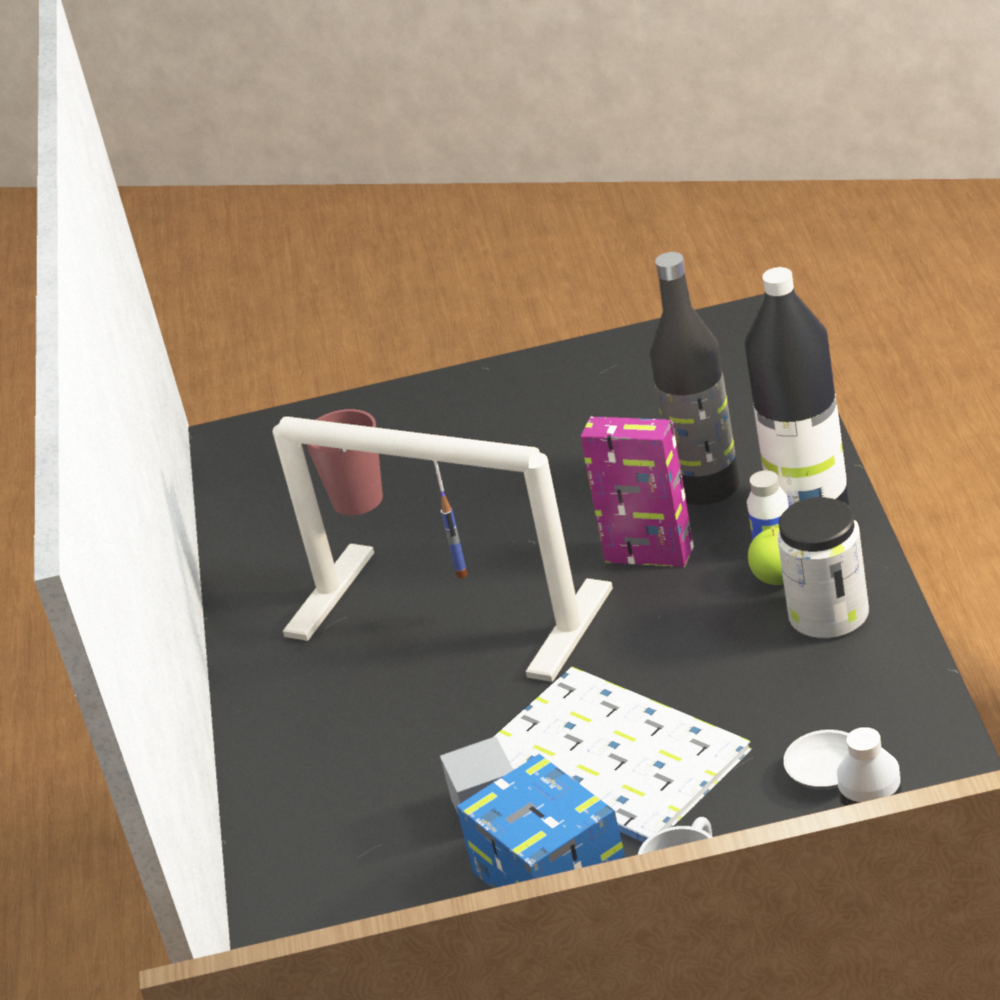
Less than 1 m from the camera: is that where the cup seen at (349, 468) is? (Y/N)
N

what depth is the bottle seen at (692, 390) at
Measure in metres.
2.86

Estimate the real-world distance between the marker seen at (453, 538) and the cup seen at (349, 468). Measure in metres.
0.14

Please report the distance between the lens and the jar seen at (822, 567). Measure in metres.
2.66

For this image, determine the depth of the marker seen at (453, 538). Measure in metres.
2.79

